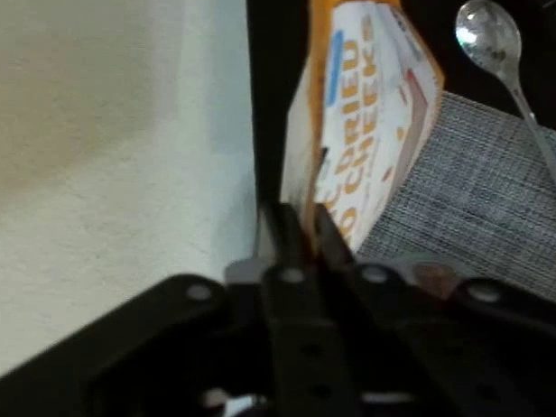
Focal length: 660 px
Input: Let me know the depth of pixel (350, 401).
Output: 9.0 cm
Input: Along the viewing direction, how far away is pixel (458, 158)?
Output: 48.1 cm
Input: Out of pixel (79, 360) and pixel (532, 163), which is closer in?
Output: Pixel (79, 360)
Input: Compared with pixel (102, 251), is pixel (223, 222) closer to the camera? (yes/no)
Output: No
